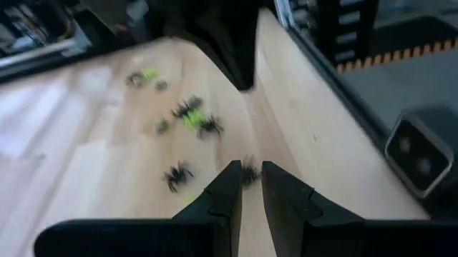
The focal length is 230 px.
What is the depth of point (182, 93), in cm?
32.1
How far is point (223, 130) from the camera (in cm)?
25.3
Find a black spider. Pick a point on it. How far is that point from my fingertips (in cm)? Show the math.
Where the fingertips would meet: at (252, 171), depth ≈ 11.0 cm
Black spider: at (175, 177), depth ≈ 21.9 cm
Ahead = object depth − fingertip depth = 21.9 − 11.0 = 10.9 cm
Right of the fingertips ≈ -6.2 cm
Down from the fingertips ≈ 2.5 cm
Distance = √(ahead² + right² + down²) = √(10.9² + (-6.2)² + 2.5²) = 12.8 cm
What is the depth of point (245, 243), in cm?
16.6
